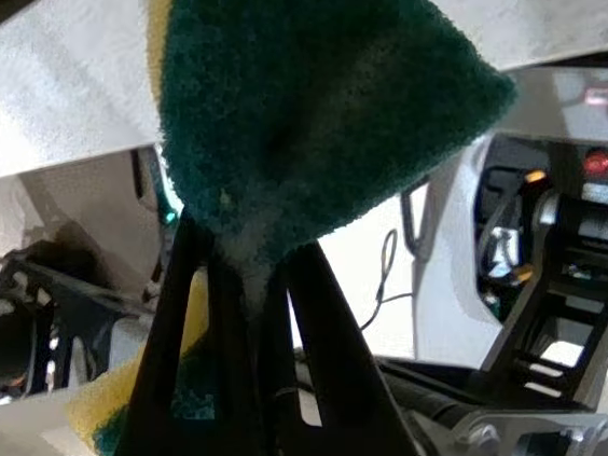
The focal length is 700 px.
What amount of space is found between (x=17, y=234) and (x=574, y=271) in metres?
2.525

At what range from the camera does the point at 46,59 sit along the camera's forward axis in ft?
1.354

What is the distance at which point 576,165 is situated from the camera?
3.095 ft

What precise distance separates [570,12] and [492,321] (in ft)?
3.185

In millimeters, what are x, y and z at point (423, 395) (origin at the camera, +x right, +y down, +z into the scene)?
(95, 137, 591)

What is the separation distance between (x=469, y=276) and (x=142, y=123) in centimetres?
83.4

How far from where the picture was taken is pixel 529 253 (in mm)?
1091

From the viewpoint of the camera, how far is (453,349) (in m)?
1.221

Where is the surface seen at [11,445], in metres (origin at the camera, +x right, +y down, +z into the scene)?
(-0.151, 0.113, 0.337)

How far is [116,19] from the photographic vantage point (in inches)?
13.91

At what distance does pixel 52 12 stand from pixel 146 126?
8.7 cm

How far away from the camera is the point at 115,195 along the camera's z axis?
2.310m

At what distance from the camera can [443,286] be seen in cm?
117.4

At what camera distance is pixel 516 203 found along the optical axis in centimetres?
106.6

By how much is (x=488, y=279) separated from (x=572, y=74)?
363 mm

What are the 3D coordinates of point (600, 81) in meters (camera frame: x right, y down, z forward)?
(0.333, -0.167, 0.867)

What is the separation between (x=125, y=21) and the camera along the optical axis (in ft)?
1.149
